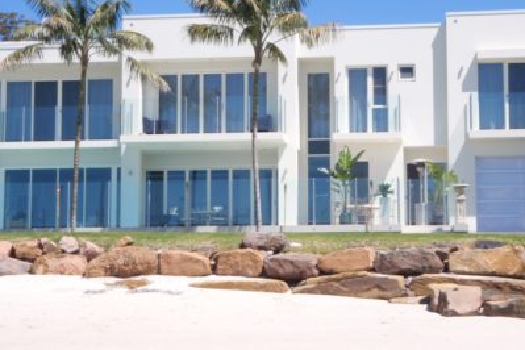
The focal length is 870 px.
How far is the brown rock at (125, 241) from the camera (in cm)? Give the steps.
Edges: (114, 245), (134, 241)
Physical span ≈ 39.9 cm
Apparent span = √((134 − 114)² + (245 − 241)²) = 20 px
Distance = focal length × physical span ÷ apparent span = 870 × 39.9 ÷ 20 = 1735.7 cm
